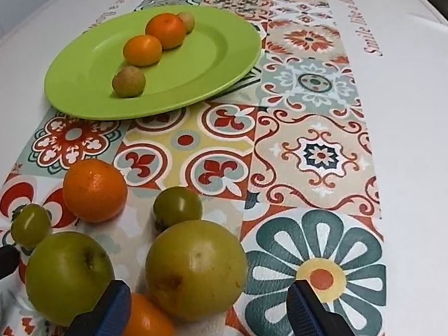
Should someone behind the camera, looking the same way, grab the small orange at 146,328 with their right or left hand to avoid reaching across their body? left
In the image, which direction should the small orange at 146,328 be nudged to increase its distance from the green apple, left or right? right
Sliding the green apple straight sideways in the image until it meets the yellow-green pear-like fruit at 196,269, which direction would it travel: right or left? right
